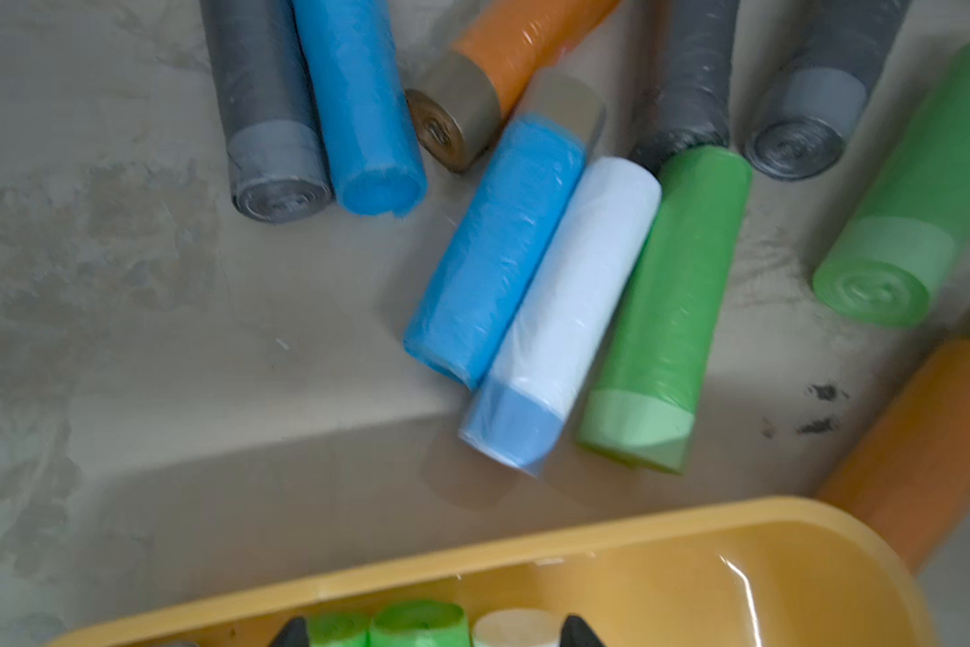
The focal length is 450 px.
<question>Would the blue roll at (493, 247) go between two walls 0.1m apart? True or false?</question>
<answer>True</answer>
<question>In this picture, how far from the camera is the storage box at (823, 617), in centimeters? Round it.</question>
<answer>Approx. 20cm</answer>
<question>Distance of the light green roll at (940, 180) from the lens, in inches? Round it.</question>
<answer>Approx. 9in</answer>
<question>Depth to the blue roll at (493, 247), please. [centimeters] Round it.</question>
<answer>Approx. 21cm</answer>
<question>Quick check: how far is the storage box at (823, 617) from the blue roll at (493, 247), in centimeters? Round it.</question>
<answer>Approx. 22cm</answer>
